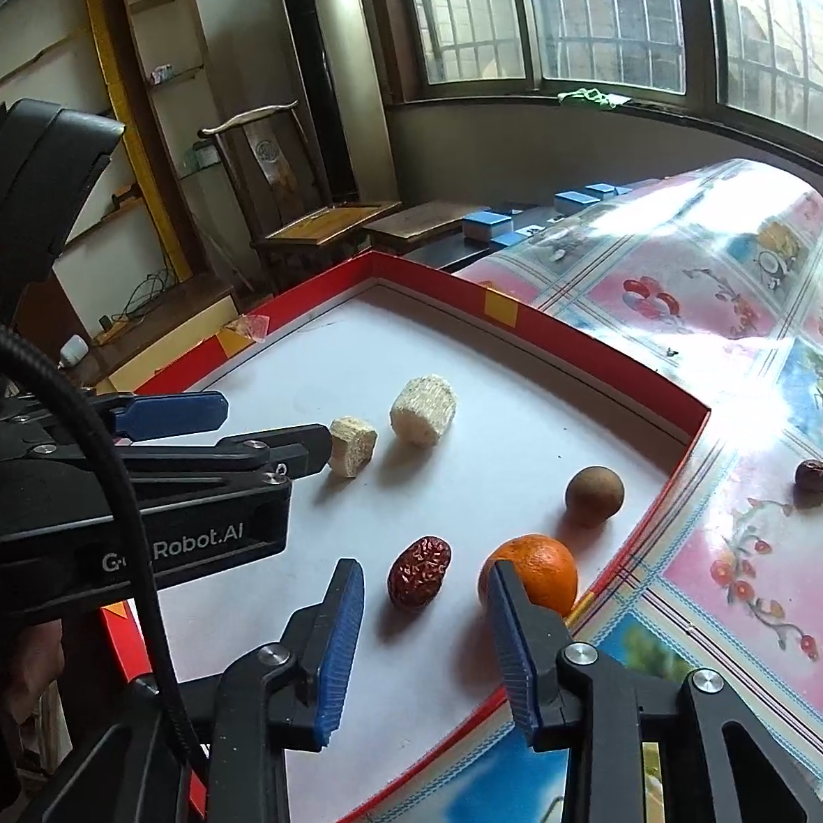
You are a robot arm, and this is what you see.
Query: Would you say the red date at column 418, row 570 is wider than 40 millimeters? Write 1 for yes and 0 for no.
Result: 0
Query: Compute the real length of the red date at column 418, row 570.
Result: roughly 30 millimeters
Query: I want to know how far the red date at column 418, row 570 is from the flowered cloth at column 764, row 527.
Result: roughly 166 millimeters
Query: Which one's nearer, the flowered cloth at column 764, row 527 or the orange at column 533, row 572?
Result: the orange
